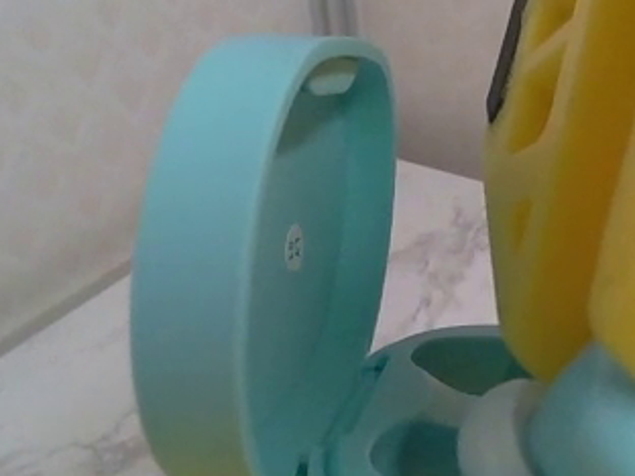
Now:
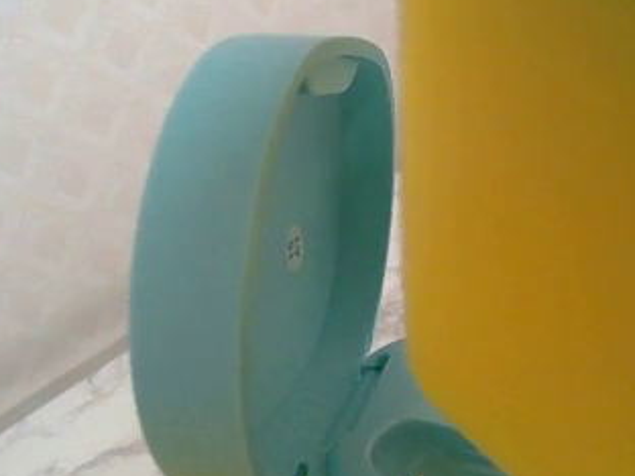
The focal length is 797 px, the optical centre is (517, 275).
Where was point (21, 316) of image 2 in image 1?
out of view
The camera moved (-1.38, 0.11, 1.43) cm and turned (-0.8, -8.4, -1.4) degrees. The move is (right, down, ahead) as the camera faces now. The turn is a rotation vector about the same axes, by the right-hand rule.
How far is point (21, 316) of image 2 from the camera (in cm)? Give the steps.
Same point in image 1: out of view, so can't triangulate
Depth ≈ 54.9 cm
